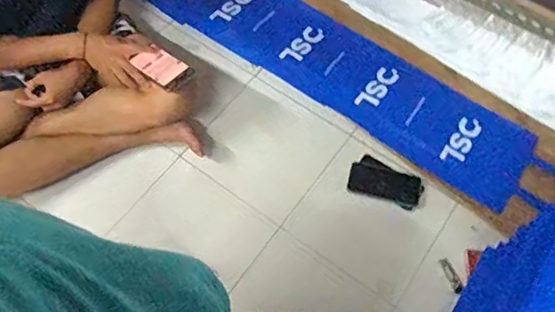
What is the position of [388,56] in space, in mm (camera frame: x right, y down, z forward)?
(288, -259, 1313)

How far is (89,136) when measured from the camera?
1168mm

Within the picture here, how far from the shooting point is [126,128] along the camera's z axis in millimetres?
1168

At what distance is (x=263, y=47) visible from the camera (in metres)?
1.427

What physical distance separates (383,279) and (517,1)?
0.616 m

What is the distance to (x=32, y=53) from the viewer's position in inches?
44.13

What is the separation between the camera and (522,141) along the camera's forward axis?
47.72 inches

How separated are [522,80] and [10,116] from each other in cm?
125.4

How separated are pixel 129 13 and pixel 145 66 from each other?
0.406m

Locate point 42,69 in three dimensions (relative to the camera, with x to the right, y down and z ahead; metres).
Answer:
(-0.526, -0.194, 1.128)

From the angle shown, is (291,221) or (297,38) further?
(297,38)

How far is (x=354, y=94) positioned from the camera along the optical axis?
4.341 ft

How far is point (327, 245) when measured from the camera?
1.148 m

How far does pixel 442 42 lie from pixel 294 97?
418 millimetres

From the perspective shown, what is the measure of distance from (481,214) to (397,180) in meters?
0.205

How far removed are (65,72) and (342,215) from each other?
27.97 inches

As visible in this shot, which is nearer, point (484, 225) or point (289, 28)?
point (484, 225)

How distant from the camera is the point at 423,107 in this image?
1.282 metres

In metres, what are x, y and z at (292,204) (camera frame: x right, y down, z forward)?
(0.036, 0.115, 1.195)

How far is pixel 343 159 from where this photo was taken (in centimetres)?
124.3

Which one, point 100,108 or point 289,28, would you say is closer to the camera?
point 100,108
